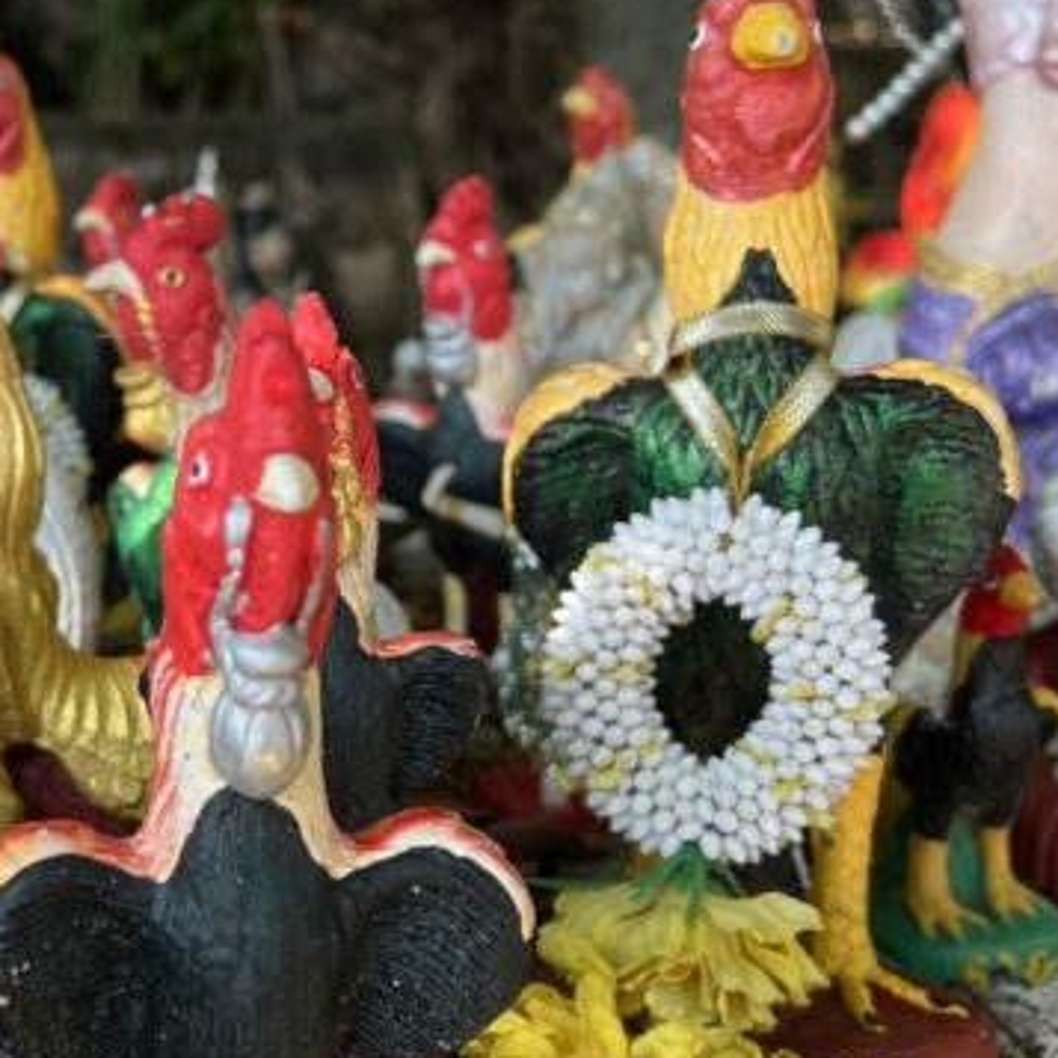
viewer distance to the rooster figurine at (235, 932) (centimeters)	71.3
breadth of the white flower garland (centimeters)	8.5
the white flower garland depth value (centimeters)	90.2
